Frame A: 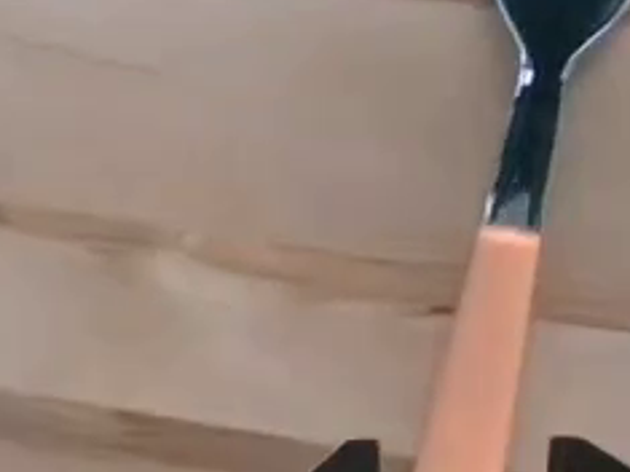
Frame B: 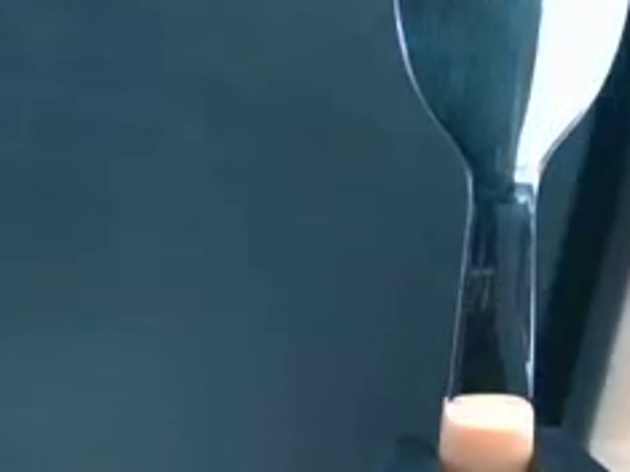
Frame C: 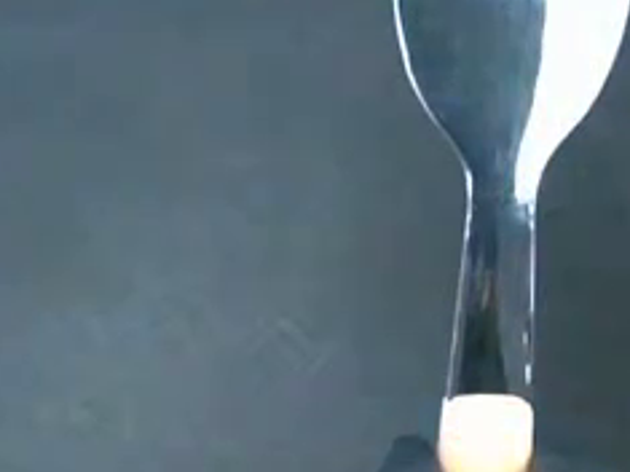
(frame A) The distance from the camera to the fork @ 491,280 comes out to 15.4 cm.
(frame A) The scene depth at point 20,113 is 16.8 cm.
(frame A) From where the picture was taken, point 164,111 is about 16.1 cm away.
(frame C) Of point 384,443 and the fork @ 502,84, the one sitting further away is point 384,443.
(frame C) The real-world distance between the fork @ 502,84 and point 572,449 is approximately 10.1 cm.
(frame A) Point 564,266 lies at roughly 15.5 cm from the camera.
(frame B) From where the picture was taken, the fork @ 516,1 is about 9.3 cm away.
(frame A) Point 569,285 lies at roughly 15.7 cm from the camera.
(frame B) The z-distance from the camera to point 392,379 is 29.2 cm.
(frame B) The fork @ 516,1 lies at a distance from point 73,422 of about 25.6 cm.
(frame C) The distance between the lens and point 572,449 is 17.2 cm.
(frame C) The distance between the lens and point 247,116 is 19.1 cm.
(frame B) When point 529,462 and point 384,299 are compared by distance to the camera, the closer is point 529,462.
